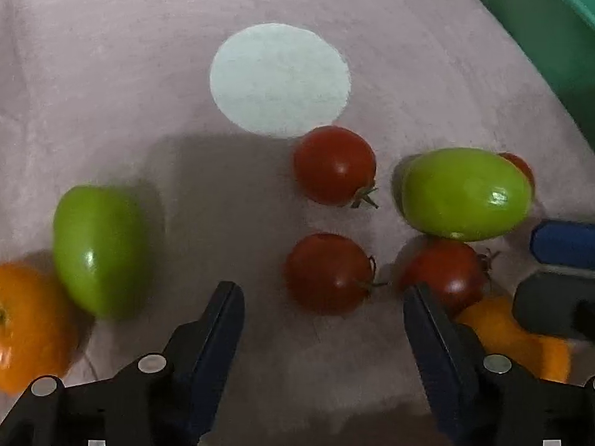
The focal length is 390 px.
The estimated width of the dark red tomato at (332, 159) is 1.2 in.
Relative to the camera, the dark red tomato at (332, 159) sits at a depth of 5.5 in.
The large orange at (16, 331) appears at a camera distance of 3.1 in.
